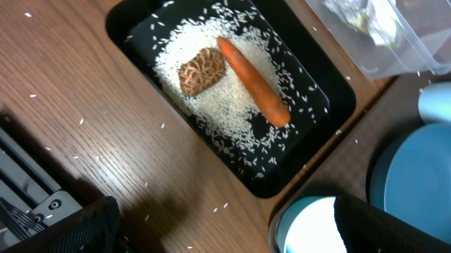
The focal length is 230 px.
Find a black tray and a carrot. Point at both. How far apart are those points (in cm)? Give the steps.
Black tray: pixel (130, 18), depth ≈ 25.9 cm
Carrot: pixel (266, 99), depth ≈ 27.5 cm
Gap in the image plane ≈ 18.1 cm
Depth gap = 27.5 − 25.9 = 1.6 cm
Distance = √(gap in the image plane² + depth gap²) = √(18.1² + 1.6²) = 18.2 cm
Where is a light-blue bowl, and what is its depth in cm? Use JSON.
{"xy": [411, 185], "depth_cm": 35.2}
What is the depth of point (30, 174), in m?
0.232
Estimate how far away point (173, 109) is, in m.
0.281
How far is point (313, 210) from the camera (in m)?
0.270
